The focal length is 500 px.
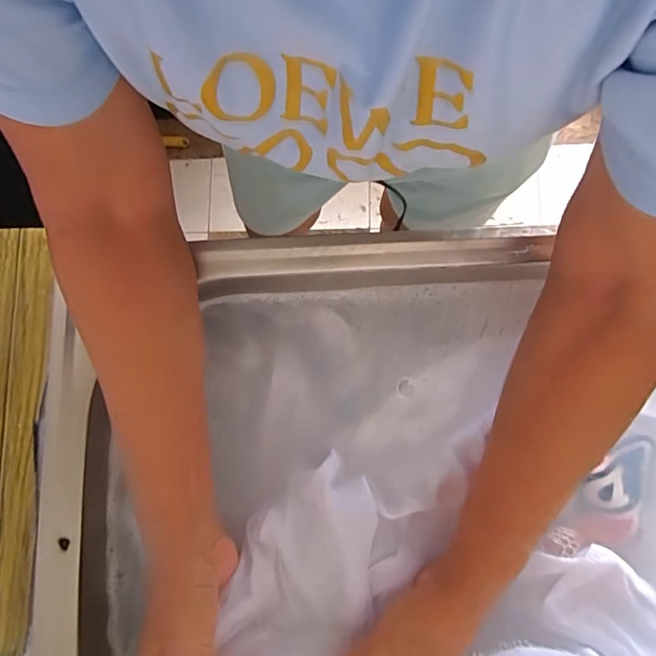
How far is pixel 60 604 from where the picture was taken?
313mm

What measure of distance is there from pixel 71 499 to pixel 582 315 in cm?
34.0

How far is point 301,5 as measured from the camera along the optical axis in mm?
175

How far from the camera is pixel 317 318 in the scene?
1.267 feet

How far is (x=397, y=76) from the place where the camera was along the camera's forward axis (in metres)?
0.19

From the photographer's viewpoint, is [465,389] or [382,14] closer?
[382,14]

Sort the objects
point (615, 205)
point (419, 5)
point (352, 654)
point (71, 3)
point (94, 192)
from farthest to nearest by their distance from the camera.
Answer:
1. point (352, 654)
2. point (94, 192)
3. point (615, 205)
4. point (71, 3)
5. point (419, 5)

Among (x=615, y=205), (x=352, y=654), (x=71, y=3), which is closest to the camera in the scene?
(x=71, y=3)

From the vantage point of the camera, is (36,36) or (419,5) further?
(36,36)

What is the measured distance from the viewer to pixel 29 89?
8.15 inches

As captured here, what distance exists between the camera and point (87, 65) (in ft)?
0.70

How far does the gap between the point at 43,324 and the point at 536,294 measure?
360 millimetres

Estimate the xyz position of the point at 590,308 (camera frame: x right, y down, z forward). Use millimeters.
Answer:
(140, -9, 280)

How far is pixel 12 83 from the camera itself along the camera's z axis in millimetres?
203

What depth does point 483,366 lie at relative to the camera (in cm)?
37.3

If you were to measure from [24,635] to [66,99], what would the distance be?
0.33 meters

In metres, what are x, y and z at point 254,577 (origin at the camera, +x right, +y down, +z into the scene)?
(-0.051, 0.171, 0.335)

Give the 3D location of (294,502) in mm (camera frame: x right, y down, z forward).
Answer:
(-25, 127, 357)

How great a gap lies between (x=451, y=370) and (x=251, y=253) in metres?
0.17

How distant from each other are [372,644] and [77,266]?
30.5cm

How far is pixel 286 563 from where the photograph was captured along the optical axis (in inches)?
13.53

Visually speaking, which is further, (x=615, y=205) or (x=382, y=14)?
(x=615, y=205)

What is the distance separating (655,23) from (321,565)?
13.00 inches
